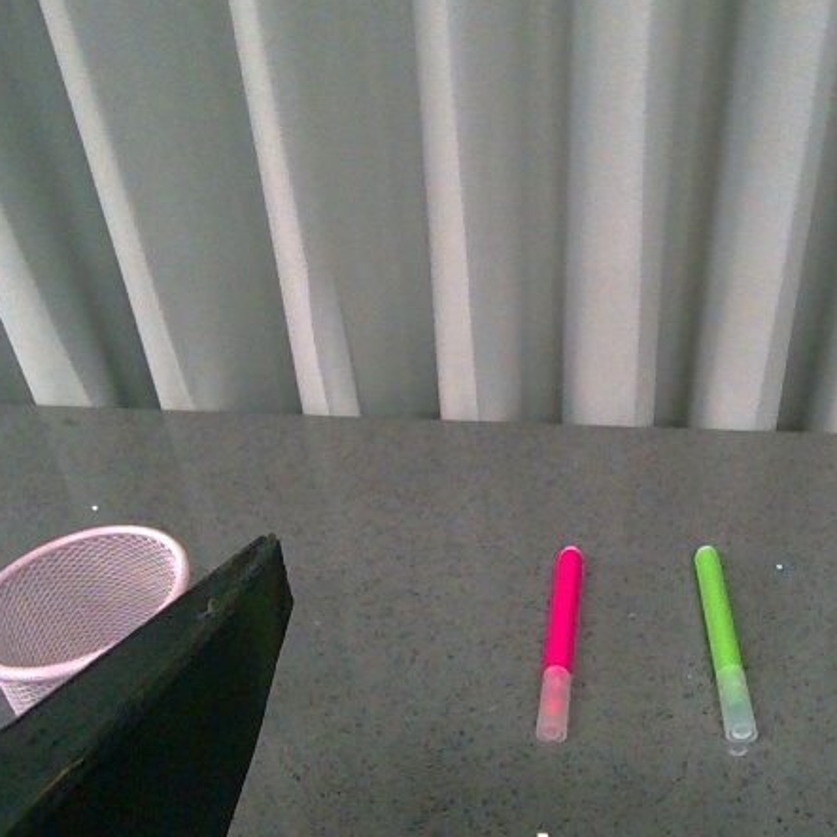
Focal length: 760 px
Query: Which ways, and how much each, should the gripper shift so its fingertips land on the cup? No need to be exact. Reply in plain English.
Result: You'd move 23 centimeters left, 20 centimeters down and 18 centimeters forward.
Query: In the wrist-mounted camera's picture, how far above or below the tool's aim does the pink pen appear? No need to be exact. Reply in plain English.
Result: A correction of 26 centimeters down.
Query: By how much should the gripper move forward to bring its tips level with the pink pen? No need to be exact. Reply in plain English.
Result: Looks like 22 centimeters.
